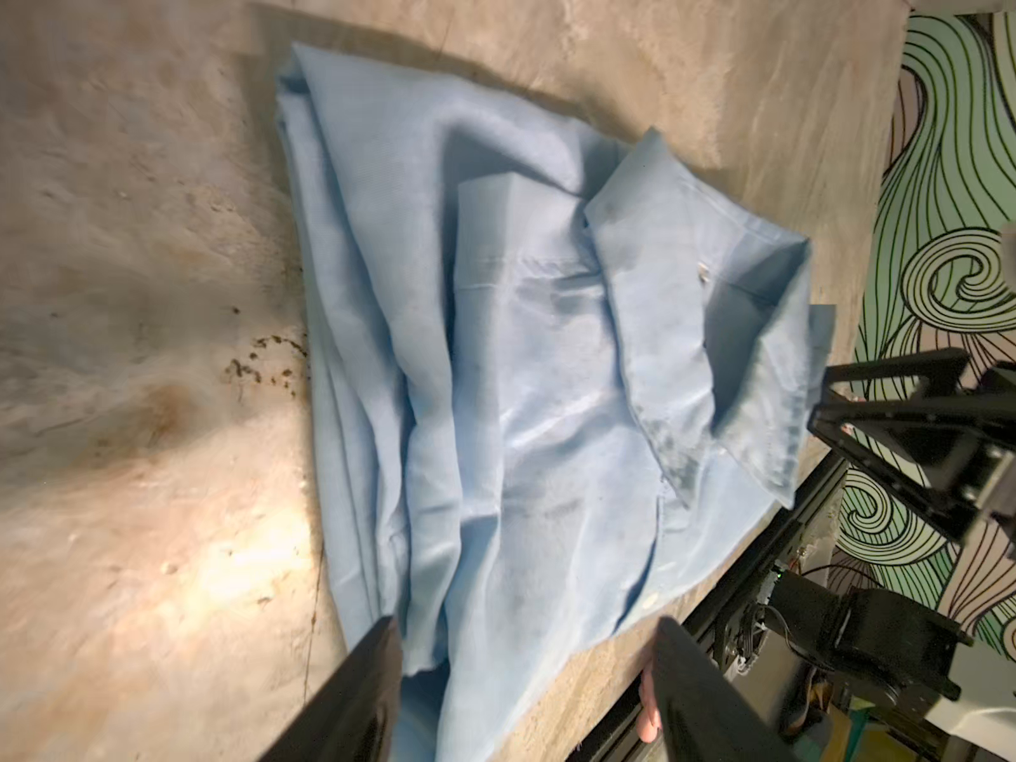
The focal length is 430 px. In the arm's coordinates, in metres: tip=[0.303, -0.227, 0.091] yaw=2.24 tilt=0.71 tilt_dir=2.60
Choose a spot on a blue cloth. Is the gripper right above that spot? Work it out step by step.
Blue cloth: pixel (570, 337)
Going straight down, the gripper lands at: (415, 533)
Error right in the picture ≈ 0.054 m
Error up in the picture ≈ 0.054 m
Picture right, in the arm's axes = (cos(yaw), sin(yaw)) = (cos(2.24), sin(2.24)) = (-0.620, 0.784)
Picture up, in the arm's axes = (-sin(yaw), cos(yaw)) = (-0.784, -0.620)
Move = error right × picture right + error up × picture up = 0.054 × (-0.620, 0.784) + 0.054 × (-0.784, -0.620) = (-0.076, 0.009) m
New position = tip + move = (0.303, -0.227) + (-0.076, 0.009) = (0.227, -0.218) m
Length of the move = √((-0.076)² + 0.009²) = 0.077 m
Lined up (within 0.02 m)? 0.077 ≥ 0.02, so no
